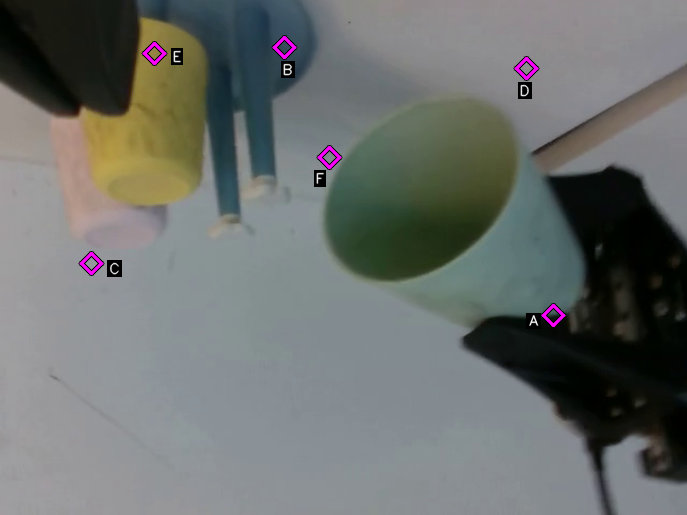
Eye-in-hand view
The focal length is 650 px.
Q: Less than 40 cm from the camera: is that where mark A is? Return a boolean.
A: true
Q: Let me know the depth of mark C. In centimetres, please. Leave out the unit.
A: 61.7
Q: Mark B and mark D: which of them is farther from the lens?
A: mark D
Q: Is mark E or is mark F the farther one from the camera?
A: mark F
